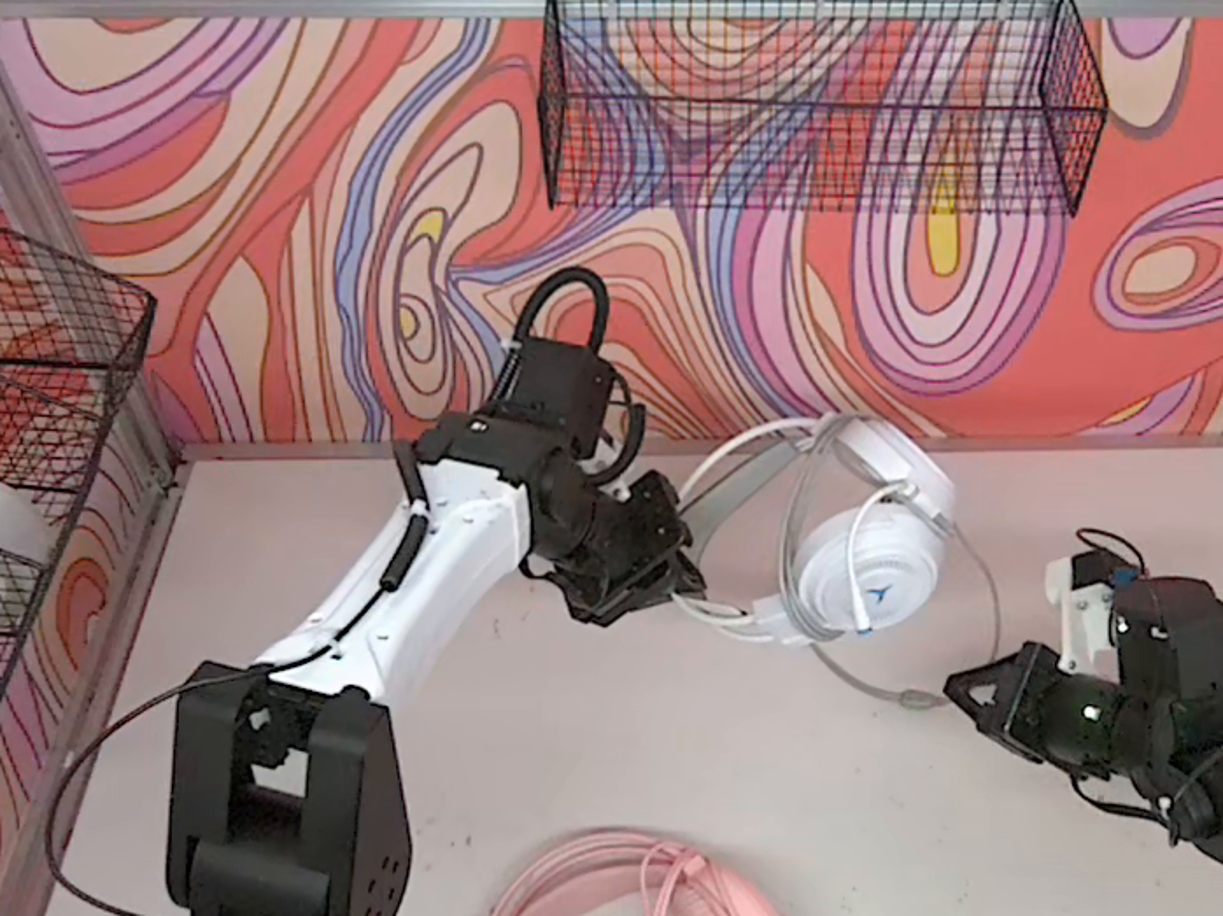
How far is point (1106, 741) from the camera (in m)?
0.803
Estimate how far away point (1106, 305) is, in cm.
118.0
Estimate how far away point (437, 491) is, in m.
0.676
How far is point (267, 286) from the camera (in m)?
1.141
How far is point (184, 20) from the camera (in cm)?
96.0
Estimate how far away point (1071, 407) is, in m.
1.264
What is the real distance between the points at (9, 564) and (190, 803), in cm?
26.0
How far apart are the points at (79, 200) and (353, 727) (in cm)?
73.1
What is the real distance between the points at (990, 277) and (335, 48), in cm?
58.1
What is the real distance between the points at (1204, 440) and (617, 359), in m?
0.600
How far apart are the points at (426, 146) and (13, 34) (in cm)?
30.6
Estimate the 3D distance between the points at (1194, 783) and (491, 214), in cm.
73.8
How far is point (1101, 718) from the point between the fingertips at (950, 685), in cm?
14.9
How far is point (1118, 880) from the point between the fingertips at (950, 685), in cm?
20.0
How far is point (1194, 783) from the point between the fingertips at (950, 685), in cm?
24.3
